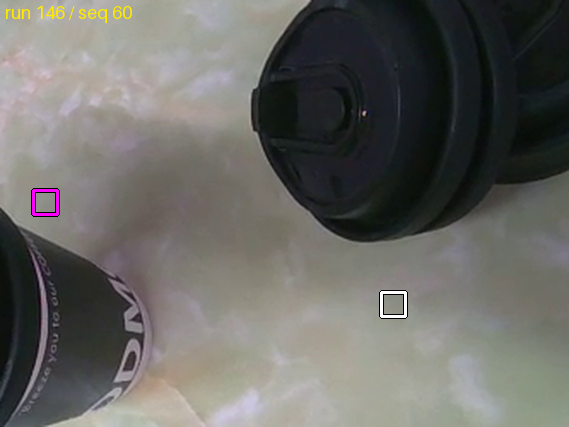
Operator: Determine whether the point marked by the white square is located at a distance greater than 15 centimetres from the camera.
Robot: yes
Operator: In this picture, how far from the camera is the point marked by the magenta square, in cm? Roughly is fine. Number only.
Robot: 31
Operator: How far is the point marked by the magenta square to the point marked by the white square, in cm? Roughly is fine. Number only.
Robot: 17
